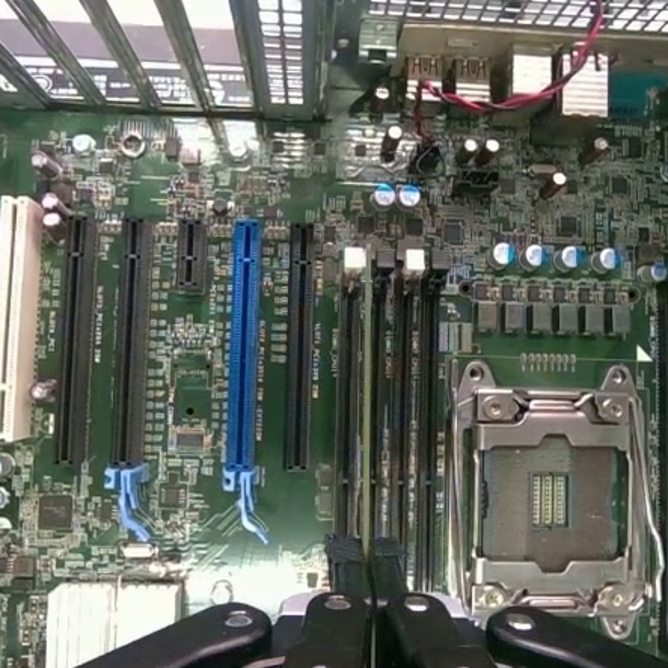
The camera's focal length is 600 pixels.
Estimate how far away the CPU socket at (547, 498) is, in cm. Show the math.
Actual span: about 7.8 cm
Endpoints: (449, 496), (651, 502)
Span in the image = sqrt((651 - 449)^2 + (502 - 496)^2) = 202 px
Depth = focal length * actual span / span in the image = 600 * 7.8 / 202 = 23.2 cm
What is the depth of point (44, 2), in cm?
16.2
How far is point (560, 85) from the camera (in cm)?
19.8
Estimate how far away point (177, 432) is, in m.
0.22
